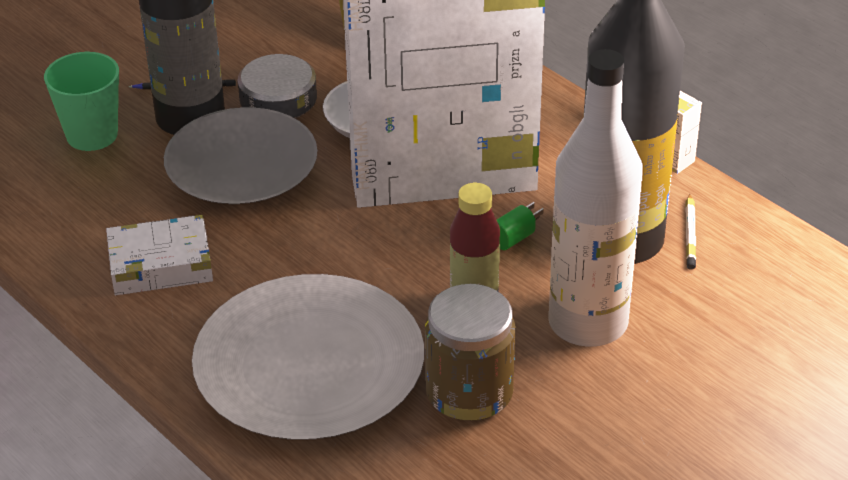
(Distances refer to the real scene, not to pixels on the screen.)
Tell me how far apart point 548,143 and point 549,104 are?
0.069 metres

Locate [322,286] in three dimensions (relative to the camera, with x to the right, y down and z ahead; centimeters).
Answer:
(-9.7, 4.5, 169.5)

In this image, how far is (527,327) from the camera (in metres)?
1.670

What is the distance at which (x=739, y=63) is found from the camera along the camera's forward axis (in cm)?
312.1

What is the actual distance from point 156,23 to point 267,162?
18.4 centimetres

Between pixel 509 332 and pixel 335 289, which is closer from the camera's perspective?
pixel 509 332

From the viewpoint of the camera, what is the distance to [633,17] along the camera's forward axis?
1.570m

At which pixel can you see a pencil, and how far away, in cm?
(690, 233), 175.6 cm

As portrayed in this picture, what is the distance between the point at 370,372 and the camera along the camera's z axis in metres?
1.623

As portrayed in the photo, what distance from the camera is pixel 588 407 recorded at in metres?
1.592

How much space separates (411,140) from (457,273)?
0.179 metres

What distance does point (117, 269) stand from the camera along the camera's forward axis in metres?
1.696

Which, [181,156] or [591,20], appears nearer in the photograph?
[181,156]

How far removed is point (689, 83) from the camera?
307.8 cm

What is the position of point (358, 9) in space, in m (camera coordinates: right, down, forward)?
(-0.061, -0.215, 1.644)

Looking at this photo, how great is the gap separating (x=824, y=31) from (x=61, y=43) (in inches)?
64.39

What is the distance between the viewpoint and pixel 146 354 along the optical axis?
1.649 metres

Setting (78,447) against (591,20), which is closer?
(78,447)

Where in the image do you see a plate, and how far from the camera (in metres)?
[240, 155], 1.864 metres
